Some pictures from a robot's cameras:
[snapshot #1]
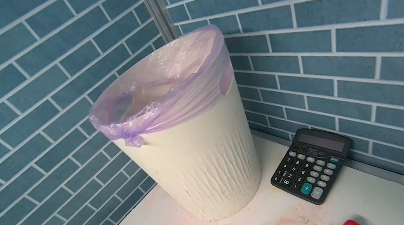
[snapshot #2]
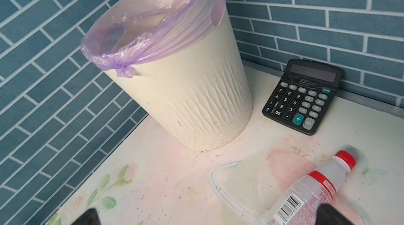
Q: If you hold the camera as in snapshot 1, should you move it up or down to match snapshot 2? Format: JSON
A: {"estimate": "down"}
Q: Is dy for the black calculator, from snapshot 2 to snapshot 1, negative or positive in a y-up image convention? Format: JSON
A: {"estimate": "negative"}
